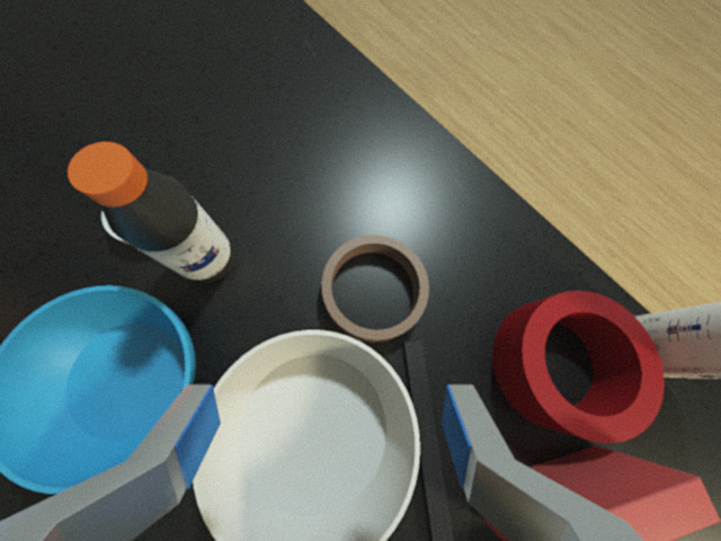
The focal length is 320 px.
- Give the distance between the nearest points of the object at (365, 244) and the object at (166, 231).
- 84 mm
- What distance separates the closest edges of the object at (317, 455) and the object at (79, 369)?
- 17 mm
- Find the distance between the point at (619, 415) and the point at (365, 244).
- 229 mm
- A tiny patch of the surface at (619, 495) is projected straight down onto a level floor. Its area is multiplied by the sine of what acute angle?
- 0 degrees
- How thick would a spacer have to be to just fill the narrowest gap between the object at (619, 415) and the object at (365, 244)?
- 72 mm
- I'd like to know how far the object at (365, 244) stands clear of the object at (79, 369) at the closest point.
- 102 mm
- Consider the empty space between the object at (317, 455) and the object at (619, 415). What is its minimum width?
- 89 mm
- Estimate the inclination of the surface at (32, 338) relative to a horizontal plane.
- 75 degrees
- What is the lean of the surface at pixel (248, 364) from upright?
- 11 degrees
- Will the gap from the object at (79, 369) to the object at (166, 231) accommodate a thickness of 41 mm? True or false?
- false
